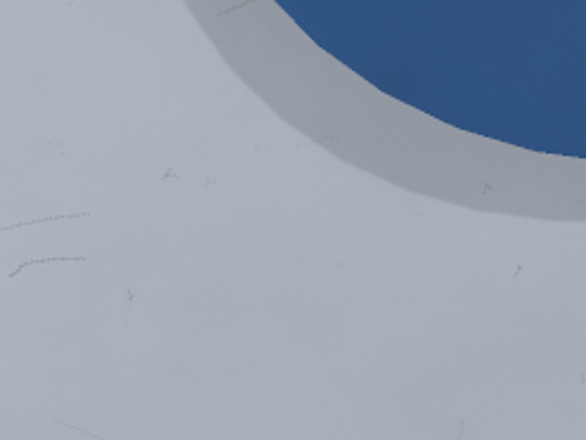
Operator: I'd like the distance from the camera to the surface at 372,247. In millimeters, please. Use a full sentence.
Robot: From the viewpoint of this photo, the surface at 372,247 is 261 millimetres away.
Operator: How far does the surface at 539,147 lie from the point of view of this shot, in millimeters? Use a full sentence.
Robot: The distance from the camera to the surface at 539,147 is 223 millimetres.
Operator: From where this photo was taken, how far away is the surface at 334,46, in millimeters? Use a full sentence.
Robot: The estimated depth of the surface at 334,46 from the camera is 209 millimetres.
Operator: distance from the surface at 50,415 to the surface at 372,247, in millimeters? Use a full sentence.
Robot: A string stretched from the surface at 50,415 to the surface at 372,247 would measure 77 millimetres.
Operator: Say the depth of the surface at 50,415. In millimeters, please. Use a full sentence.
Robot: The image puts the surface at 50,415 at a depth of 288 millimetres.
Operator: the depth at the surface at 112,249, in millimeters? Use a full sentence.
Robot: The surface at 112,249 lies at roughly 259 millimetres from the camera.
